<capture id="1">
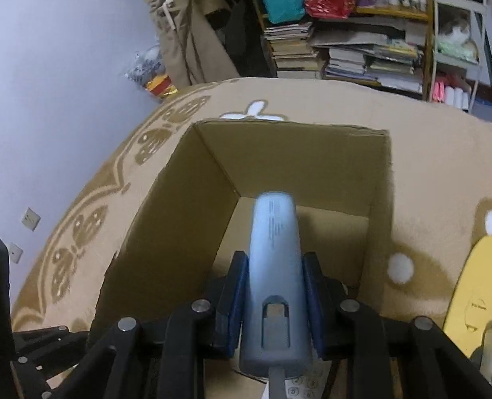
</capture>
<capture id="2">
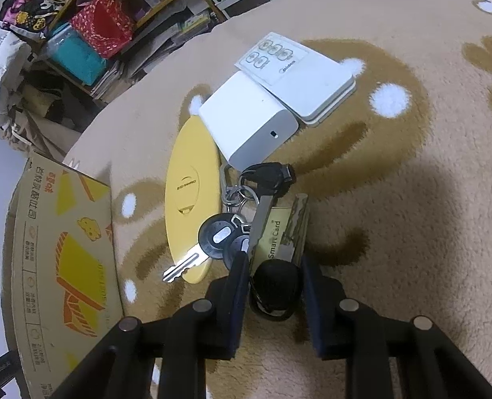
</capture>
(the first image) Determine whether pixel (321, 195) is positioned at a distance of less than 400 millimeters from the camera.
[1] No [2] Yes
2
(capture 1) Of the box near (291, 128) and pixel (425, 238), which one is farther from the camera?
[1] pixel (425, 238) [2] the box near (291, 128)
1
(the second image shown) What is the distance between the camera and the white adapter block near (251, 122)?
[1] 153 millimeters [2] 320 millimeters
1
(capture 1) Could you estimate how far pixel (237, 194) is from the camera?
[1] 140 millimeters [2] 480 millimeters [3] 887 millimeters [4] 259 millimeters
4
